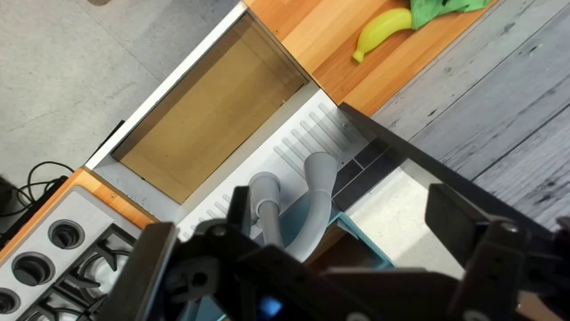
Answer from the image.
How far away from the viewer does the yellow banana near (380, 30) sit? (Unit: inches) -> 16.7 in.
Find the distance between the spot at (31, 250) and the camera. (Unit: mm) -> 484 mm.
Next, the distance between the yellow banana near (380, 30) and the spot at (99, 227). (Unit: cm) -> 48.6 cm.
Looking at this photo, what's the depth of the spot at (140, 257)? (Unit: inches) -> 3.9 in.
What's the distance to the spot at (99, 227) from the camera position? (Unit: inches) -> 19.2 in.
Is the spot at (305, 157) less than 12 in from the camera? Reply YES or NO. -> NO.
